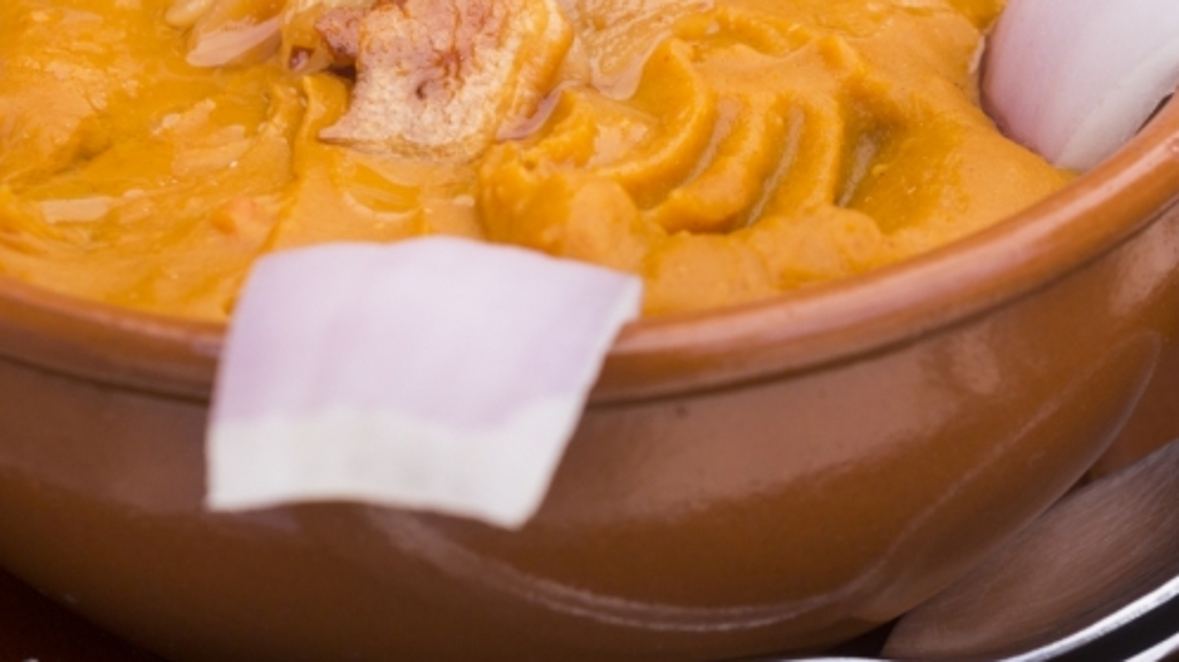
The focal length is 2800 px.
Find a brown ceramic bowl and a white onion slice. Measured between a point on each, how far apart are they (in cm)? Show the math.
Brown ceramic bowl: pixel (672, 425), depth ≈ 24.9 cm
White onion slice: pixel (411, 376), depth ≈ 23.3 cm
Offset across the image ≈ 2.3 cm
Depth offset = 24.9 − 23.3 = 1.6 cm
Total distance = √(offset across the image² + depth offset²) = √(2.3² + 1.6²) = 2.8 cm
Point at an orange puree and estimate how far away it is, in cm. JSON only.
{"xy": [461, 55], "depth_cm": 29.3}
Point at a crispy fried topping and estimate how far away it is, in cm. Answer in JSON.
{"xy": [451, 67], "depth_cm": 29.3}
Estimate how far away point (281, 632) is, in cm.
26.6
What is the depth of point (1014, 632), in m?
0.282
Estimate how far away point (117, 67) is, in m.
0.313
